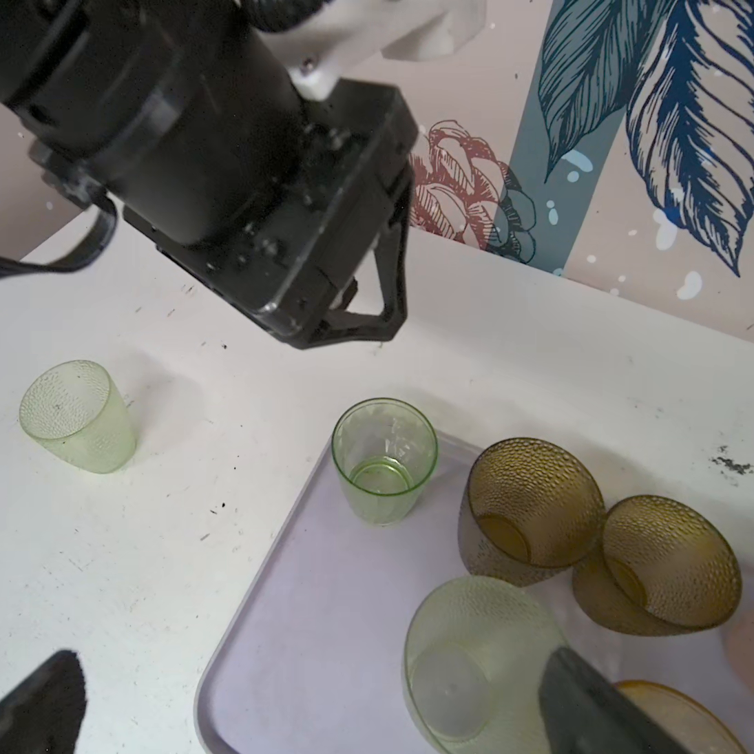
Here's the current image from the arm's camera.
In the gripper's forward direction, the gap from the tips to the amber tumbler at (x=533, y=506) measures 202 millimetres.
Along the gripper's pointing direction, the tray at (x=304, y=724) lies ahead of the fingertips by 123 millimetres.
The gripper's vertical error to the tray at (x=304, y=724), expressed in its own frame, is 227 millimetres down.
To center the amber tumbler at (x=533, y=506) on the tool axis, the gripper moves 160 millimetres right and 122 millimetres down.
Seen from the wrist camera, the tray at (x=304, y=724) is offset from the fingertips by 4 millimetres left.
